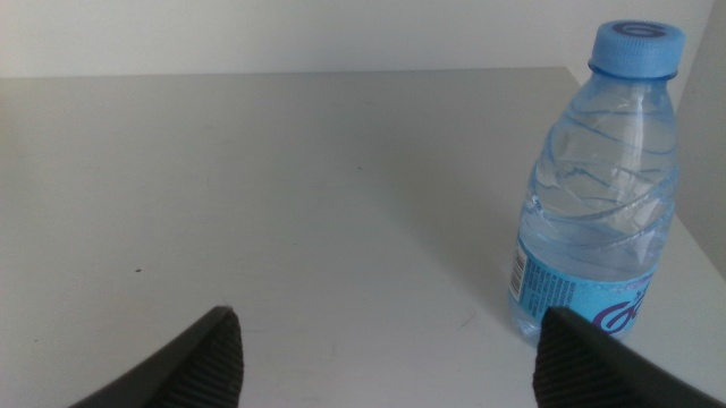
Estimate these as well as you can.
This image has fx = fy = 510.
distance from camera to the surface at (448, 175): 425 mm
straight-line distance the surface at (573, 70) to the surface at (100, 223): 536 mm
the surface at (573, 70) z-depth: 620 mm
